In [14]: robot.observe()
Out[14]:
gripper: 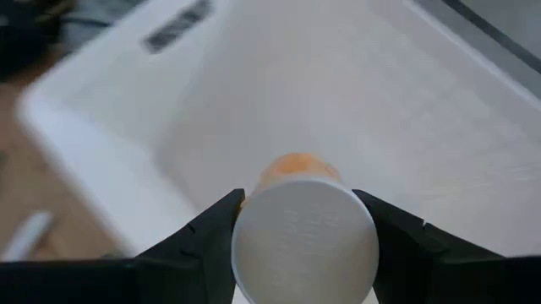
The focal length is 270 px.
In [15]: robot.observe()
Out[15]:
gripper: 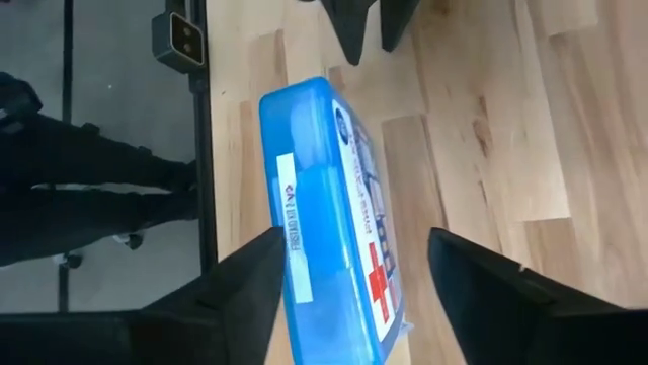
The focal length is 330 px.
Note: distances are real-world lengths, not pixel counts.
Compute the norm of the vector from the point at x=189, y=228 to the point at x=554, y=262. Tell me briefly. Approximately 127.8 cm.
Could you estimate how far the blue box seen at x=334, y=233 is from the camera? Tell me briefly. 15.8 cm from the camera.
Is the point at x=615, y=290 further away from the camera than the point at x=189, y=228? No.
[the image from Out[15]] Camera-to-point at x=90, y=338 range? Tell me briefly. About 3.5 cm from the camera.
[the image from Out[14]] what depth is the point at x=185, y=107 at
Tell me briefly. 37.2 cm or so.
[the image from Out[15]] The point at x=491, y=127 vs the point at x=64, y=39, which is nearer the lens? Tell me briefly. The point at x=491, y=127.
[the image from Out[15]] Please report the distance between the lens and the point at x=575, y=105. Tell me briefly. Around 24.9 cm.
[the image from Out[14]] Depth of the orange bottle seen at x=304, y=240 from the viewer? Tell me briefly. 7.9 cm.
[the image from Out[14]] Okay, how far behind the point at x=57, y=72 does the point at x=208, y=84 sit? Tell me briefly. Something like 16.3 cm.
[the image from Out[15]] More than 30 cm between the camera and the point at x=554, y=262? No.
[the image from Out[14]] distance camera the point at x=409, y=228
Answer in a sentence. I'd say 7.1 cm.
